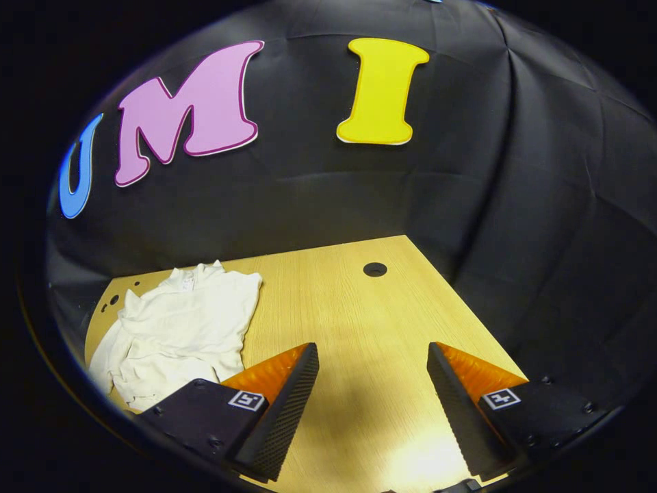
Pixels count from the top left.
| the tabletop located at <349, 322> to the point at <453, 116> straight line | 0.57 m |
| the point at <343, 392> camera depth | 0.25 m |
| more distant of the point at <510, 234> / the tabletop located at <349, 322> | The point at <510, 234> |
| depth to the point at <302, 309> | 0.41 m |
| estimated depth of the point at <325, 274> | 0.50 m |
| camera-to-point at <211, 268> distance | 0.53 m |
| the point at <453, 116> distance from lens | 0.38 m |
